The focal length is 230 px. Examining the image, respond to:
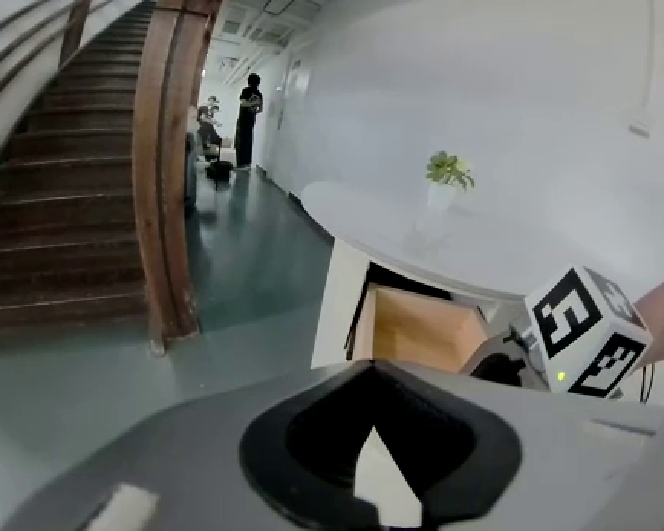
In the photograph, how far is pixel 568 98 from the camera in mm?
508

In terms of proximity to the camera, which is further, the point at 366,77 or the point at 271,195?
the point at 271,195

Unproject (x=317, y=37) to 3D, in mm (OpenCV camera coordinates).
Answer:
(-313, -2799, 2133)

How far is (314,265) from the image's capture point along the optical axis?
1695 millimetres

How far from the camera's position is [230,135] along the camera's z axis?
4.241 meters

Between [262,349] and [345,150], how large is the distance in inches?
65.89

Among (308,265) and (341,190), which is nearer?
(341,190)

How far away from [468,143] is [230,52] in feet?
15.890

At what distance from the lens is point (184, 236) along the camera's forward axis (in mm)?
771

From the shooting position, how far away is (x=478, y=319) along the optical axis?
15.16 inches

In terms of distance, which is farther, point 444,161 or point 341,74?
point 341,74

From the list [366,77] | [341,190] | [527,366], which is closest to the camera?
[527,366]

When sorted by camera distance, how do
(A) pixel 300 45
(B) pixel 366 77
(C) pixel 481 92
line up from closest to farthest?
(C) pixel 481 92 < (B) pixel 366 77 < (A) pixel 300 45

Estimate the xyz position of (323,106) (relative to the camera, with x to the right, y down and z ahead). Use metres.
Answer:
(-0.141, -1.651, 2.116)

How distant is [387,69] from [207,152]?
2.316 metres

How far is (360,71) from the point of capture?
1.582 m

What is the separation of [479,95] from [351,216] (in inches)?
47.11

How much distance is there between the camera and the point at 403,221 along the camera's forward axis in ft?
1.182

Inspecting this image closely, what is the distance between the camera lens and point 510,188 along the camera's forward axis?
837mm

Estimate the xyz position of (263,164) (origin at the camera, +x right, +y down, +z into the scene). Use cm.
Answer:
(-126.3, -178.1, 393.3)

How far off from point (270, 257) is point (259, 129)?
3.612m

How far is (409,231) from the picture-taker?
320 mm

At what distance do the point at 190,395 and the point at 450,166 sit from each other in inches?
44.15
